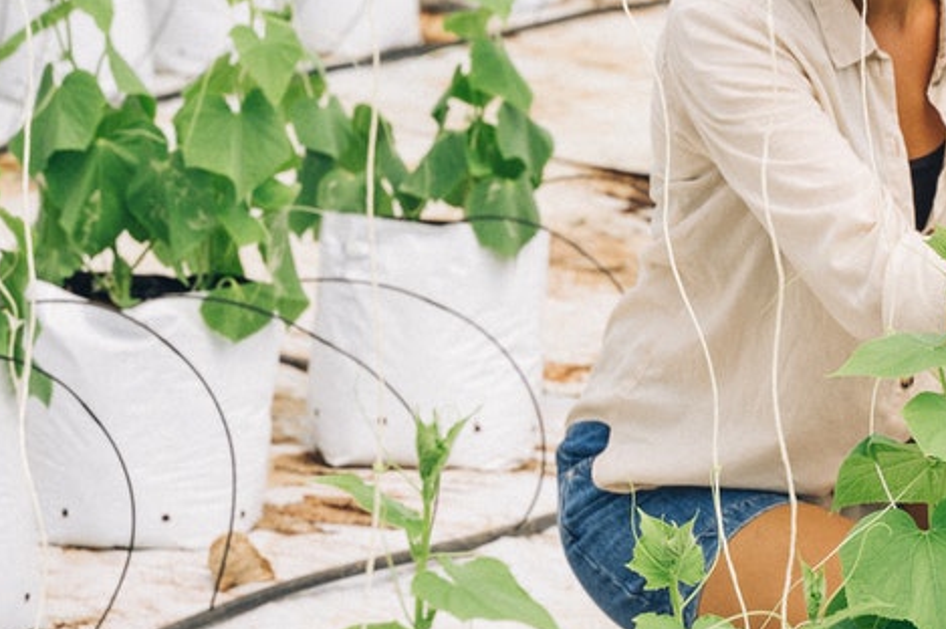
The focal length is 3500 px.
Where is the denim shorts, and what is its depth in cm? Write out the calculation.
Pixel: (618, 525)
Edge pixels: (559, 513), (785, 502)
Size in pixels = √((785 - 559)² + (513 - 502)²) = 226 px
Physical size ≈ 22.7 cm
Distance from the camera = focal length · physical size / size in pixels = 3500 · 22.7 / 226 = 351.5 cm
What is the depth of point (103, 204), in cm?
407.9
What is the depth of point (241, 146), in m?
4.111
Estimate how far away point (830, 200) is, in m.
3.163
